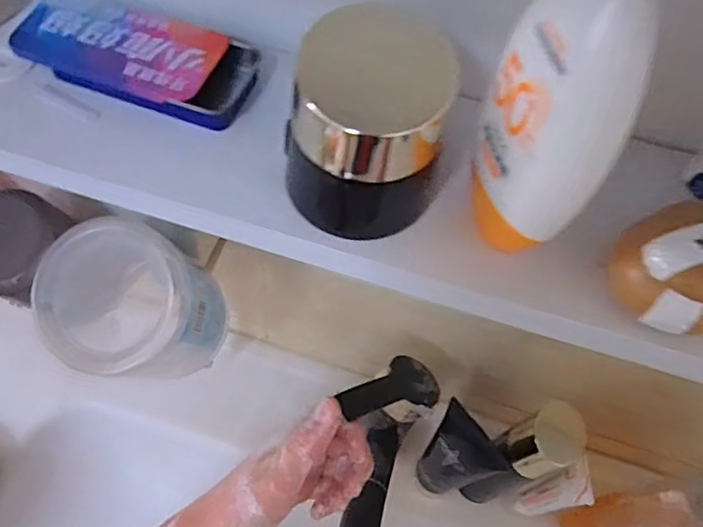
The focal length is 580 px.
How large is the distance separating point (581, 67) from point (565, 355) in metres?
0.350

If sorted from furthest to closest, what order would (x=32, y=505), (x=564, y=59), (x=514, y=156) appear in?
1. (x=32, y=505)
2. (x=514, y=156)
3. (x=564, y=59)

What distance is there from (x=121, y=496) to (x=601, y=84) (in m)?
0.541

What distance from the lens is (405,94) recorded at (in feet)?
0.641

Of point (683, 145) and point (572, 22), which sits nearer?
point (572, 22)

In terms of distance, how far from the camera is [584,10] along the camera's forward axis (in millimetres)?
168

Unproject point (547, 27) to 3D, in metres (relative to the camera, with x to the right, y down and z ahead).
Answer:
(0.052, -0.064, 0.175)

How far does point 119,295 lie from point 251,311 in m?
0.266

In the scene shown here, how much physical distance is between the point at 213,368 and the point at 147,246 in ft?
1.005

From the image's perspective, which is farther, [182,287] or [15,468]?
[15,468]

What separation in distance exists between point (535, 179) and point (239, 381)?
0.451 m

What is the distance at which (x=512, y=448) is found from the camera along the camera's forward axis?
434mm

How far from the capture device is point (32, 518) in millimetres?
498

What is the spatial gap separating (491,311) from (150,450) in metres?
0.412

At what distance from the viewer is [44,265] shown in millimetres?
289

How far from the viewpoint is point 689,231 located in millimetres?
204

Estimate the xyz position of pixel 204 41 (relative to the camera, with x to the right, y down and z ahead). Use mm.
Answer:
(-67, -97, 260)

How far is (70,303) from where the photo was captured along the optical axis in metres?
0.284

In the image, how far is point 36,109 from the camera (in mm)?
252

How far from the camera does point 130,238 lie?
0.289m

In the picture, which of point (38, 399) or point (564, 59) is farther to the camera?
point (38, 399)

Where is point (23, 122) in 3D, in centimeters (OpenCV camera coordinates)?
(-14.8, -6.2, 25.0)

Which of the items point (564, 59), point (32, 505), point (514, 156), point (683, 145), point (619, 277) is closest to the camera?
point (564, 59)
